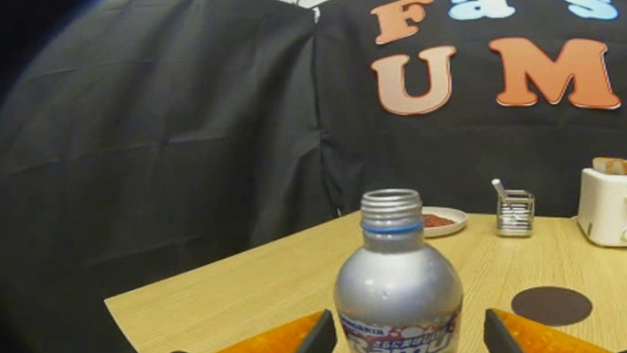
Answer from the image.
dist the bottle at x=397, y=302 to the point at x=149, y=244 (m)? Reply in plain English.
The estimated distance from the point at x=149, y=244 to the bottle at x=397, y=302 is 1.033 meters.
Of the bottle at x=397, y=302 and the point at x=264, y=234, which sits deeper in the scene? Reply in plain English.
Comparing the bottle at x=397, y=302 with the point at x=264, y=234, the object at greater depth is the point at x=264, y=234.
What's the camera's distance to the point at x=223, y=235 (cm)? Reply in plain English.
The distance from the camera to the point at x=223, y=235 is 108.1 centimeters.
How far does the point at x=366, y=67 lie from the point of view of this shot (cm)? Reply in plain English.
Along the camera's viewing axis, the point at x=366, y=67 is 115.3 centimeters out.
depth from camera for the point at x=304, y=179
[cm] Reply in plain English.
The point at x=304, y=179 has a depth from the camera of 122.5 centimeters.
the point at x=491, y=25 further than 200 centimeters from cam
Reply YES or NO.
NO
